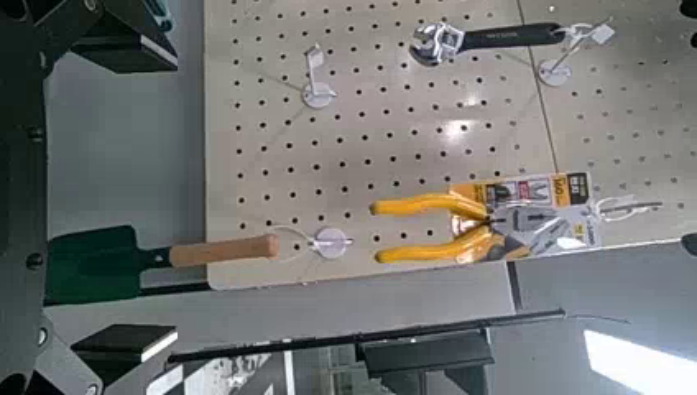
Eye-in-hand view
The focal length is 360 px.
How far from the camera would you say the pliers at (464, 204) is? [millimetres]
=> Around 296 millimetres
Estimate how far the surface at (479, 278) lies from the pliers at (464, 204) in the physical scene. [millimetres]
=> Around 151 millimetres
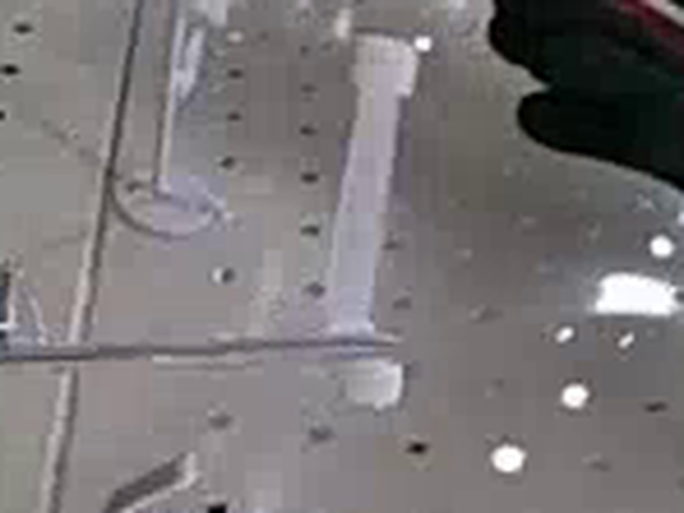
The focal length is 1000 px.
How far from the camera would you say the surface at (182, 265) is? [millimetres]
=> Around 315 millimetres
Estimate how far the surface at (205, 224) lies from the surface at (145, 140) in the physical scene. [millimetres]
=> Around 47 millimetres
